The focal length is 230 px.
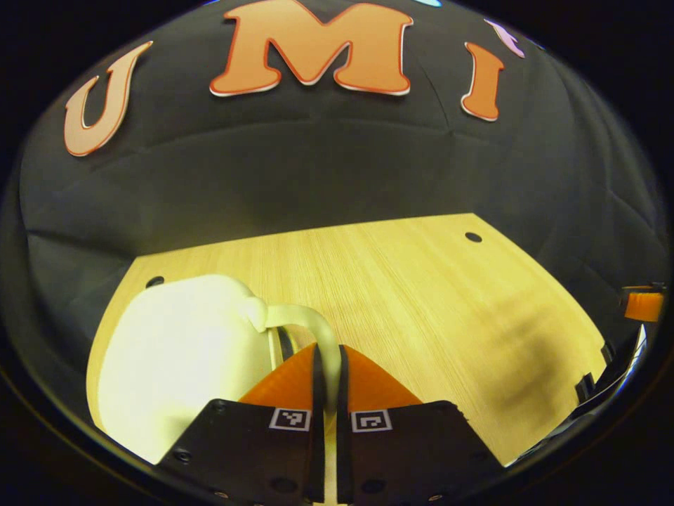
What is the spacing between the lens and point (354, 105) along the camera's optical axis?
343 millimetres

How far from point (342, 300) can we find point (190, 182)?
1.384ft

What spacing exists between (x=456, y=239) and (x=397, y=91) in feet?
1.438

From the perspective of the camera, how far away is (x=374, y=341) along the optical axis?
32.6 cm

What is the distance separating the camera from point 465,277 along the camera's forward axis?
42.2 centimetres

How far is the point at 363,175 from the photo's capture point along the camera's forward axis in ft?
1.535

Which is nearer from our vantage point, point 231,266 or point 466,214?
point 231,266

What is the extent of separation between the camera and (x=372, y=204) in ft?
1.764

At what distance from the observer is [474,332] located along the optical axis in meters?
0.308

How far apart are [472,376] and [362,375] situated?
0.905ft

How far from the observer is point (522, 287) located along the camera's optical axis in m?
0.366

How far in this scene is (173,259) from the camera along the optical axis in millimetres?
529

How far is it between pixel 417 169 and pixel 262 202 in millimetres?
376

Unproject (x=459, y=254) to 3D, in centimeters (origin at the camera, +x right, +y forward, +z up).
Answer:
(30.0, 49.2, -0.2)

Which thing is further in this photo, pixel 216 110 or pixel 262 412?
pixel 216 110

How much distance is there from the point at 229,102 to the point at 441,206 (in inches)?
23.94

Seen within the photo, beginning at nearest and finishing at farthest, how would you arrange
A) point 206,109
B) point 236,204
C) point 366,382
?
point 366,382 → point 206,109 → point 236,204

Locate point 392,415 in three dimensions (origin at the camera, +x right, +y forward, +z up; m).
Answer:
(0.021, 0.060, -0.067)

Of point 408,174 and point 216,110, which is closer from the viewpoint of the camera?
point 216,110

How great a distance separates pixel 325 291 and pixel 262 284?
0.460ft

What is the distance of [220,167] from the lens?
1.282 feet

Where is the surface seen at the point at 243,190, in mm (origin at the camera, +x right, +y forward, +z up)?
(-203, 443, 155)

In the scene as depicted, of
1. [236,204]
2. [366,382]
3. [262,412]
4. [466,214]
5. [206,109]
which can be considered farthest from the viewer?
[466,214]
